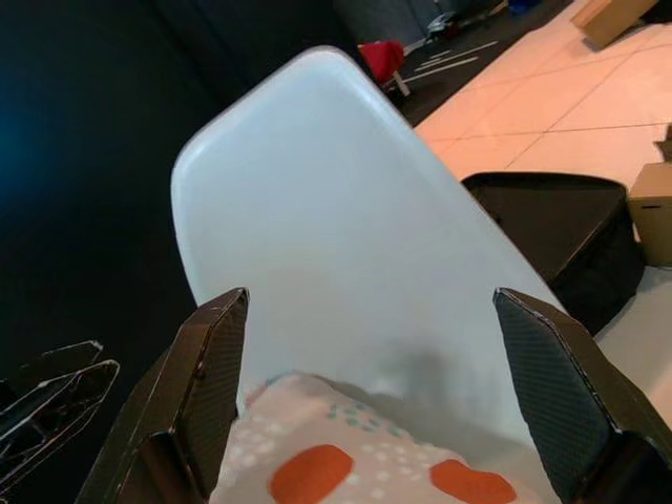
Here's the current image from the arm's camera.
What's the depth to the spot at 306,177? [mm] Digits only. 390
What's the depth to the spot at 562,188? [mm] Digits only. 887
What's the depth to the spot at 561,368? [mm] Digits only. 82
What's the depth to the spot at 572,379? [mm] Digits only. 78
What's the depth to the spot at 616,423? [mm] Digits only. 68
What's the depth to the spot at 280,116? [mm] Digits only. 385
